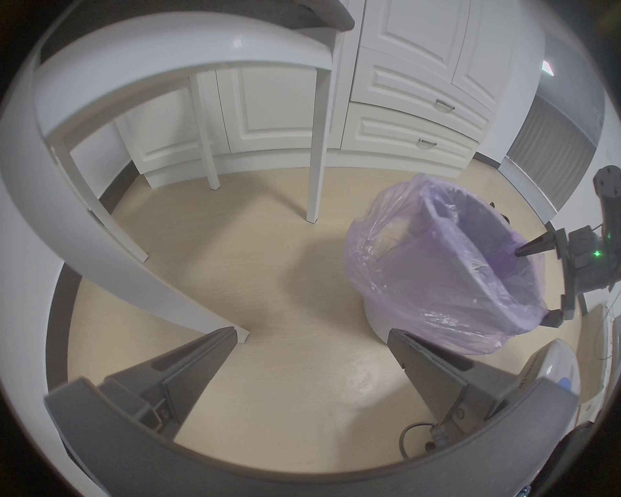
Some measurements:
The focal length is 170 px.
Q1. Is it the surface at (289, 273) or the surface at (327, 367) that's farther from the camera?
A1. surface at (289, 273)

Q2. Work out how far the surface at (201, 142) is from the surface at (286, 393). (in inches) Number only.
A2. 25.2

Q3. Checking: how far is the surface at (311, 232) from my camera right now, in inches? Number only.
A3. 17.3

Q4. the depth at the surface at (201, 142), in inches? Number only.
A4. 15.0

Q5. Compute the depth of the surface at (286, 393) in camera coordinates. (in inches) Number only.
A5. 9.2

